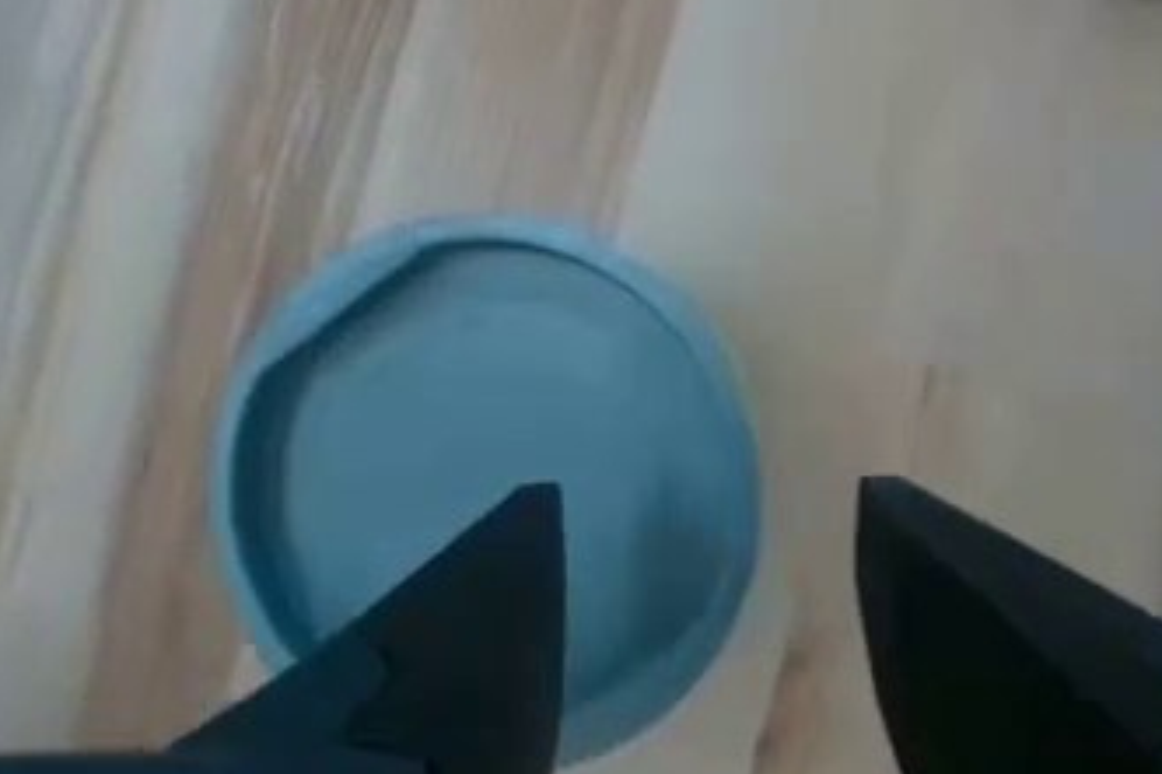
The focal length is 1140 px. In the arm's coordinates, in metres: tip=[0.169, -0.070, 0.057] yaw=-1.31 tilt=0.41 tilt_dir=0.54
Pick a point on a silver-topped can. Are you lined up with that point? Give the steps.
Silver-topped can: at (481, 387)
Spot straight below the gripper: (717, 494)
Gap right in the picture: about -0.030 m
Gap up in the picture: about 0.013 m
Picture right, in the arm's axes = (cos(yaw), sin(yaw)) = (cos(-1.31), sin(-1.31)) = (0.258, -0.966)
Picture up, in the arm's axes = (-sin(yaw), cos(yaw)) = (0.966, 0.258)
Move = gap right * picture right + gap up * picture up = -0.030 * (0.258, -0.966) + 0.013 * (0.966, 0.258) = (0.005, 0.032) m
Goal = tip + move = (0.169, -0.070) + (0.005, 0.032) = (0.174, -0.038) m
Distance to move = sqrt(0.005^2 + 0.032^2) = 0.032 m
Lined up (within 0.02 m)? 0.032 >= 0.02, so no
